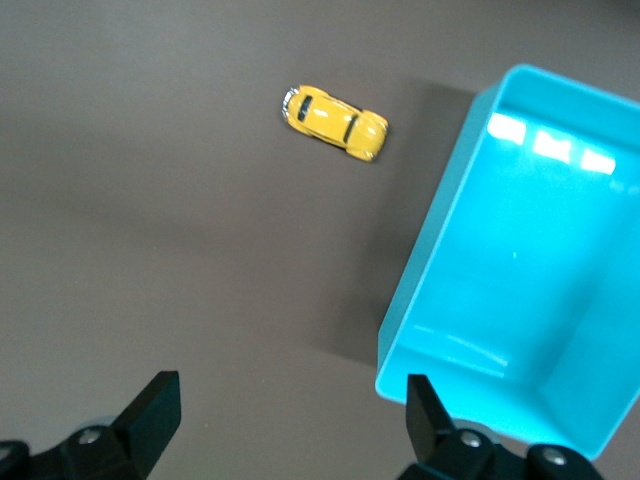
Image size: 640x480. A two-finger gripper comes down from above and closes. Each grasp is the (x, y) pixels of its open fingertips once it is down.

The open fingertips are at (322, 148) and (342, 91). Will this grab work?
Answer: Yes

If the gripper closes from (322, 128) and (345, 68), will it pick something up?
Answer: No

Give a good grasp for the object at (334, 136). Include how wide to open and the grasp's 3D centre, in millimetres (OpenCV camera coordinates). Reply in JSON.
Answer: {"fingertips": [[323, 150], [347, 93]], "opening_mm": 63, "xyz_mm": [13, -125, 407]}

